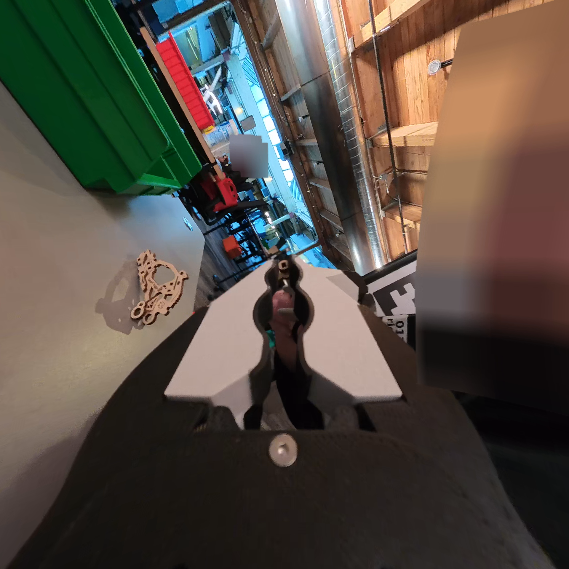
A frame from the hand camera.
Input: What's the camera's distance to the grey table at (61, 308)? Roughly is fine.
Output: 16 cm
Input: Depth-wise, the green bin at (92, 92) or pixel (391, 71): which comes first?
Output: the green bin at (92, 92)
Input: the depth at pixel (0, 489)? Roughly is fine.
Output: 10 cm
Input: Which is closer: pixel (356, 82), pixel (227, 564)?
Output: pixel (227, 564)
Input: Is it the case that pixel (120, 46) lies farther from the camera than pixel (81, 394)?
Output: yes
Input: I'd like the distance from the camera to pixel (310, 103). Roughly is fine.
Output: 373 cm
